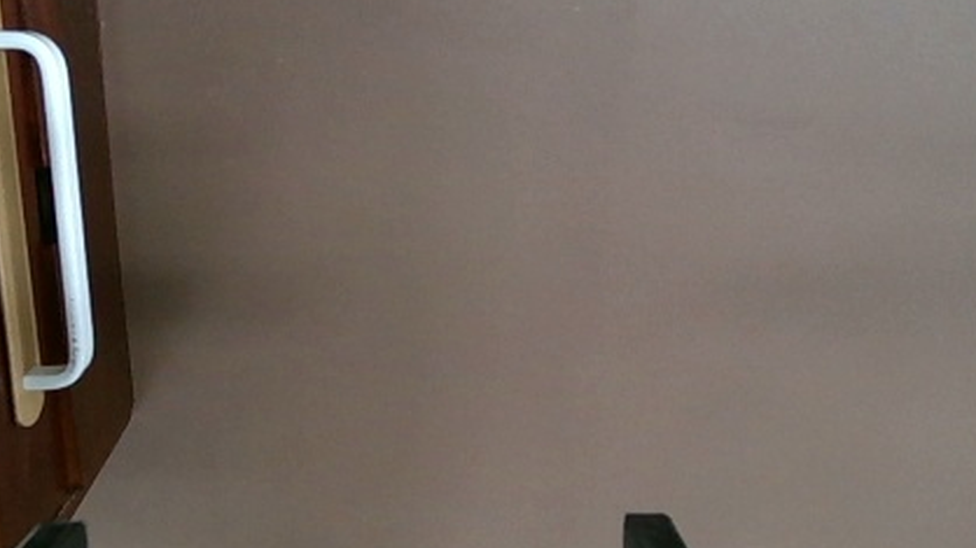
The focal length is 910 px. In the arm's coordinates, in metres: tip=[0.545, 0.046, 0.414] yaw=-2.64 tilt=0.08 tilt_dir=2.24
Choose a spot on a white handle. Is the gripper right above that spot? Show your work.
White handle: pixel (64, 213)
Where the gripper would land: (385, 124)
Error right in the picture ≈ -0.146 m
Error up in the picture ≈ -0.014 m
Picture right, in the arm's axes = (cos(yaw), sin(yaw)) = (cos(-2.64), sin(-2.64)) = (-0.877, -0.481)
Picture up, in the arm's axes = (-sin(yaw), cos(yaw)) = (0.481, -0.877)
Move = error right × picture right + error up × picture up = -0.146 × (-0.877, -0.481) + (-0.014) × (0.481, -0.877) = (0.121, 0.083) m
New position = tip + move = (0.545, 0.046) + (0.121, 0.083) = (0.666, 0.129) m
Distance to move = √(0.121² + 0.083²) = 0.147 m
Lined up (within 0.02 m)? 0.147 ≥ 0.02, so no
